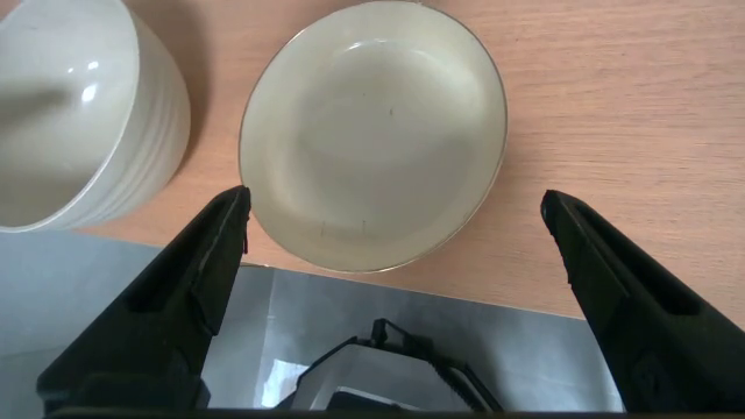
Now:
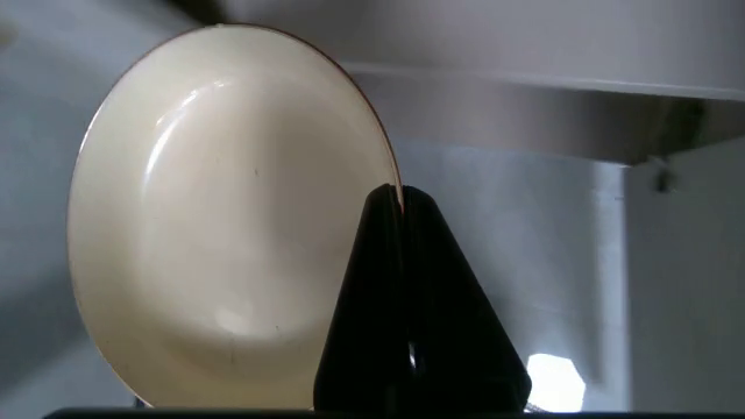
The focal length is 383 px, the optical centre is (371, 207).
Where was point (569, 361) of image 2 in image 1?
out of view
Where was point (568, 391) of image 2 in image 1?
out of view
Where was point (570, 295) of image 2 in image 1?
[584, 378]
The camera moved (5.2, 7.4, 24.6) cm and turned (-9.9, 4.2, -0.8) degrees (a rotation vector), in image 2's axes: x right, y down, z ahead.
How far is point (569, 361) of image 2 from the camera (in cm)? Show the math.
Same point in image 1: out of view, so can't triangulate
Depth ~ 63.5 cm
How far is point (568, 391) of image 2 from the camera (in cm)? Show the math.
Same point in image 1: out of view, so can't triangulate
Depth ~ 64.0 cm
